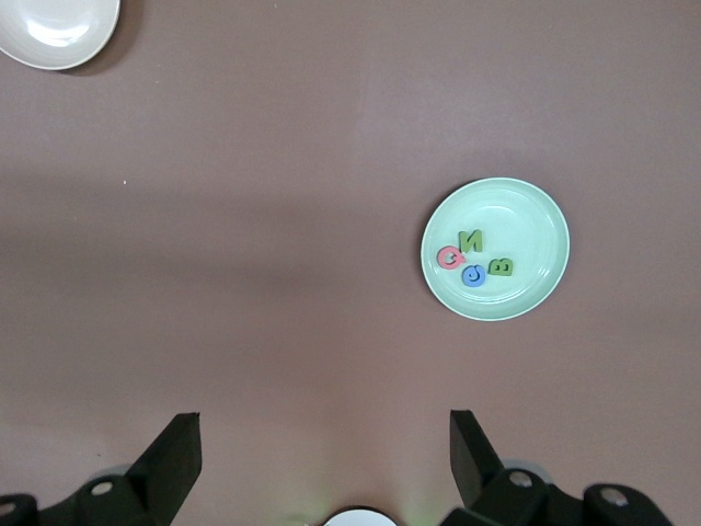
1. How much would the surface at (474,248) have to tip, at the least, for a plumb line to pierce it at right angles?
4°
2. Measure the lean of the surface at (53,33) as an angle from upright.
90°
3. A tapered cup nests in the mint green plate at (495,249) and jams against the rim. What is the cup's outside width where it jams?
7.3in
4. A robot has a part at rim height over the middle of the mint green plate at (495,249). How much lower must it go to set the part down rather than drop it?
0.8in
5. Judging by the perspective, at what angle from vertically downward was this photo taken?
14°
